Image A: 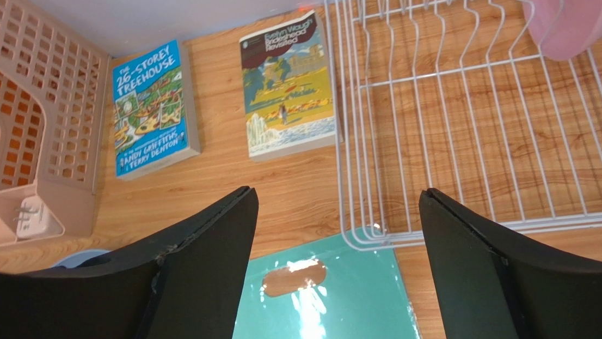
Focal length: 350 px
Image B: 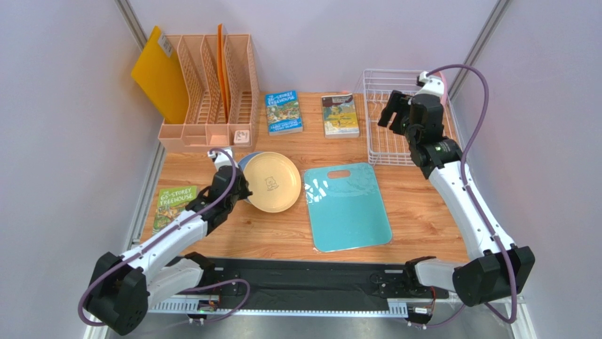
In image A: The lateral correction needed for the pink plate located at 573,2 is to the right.
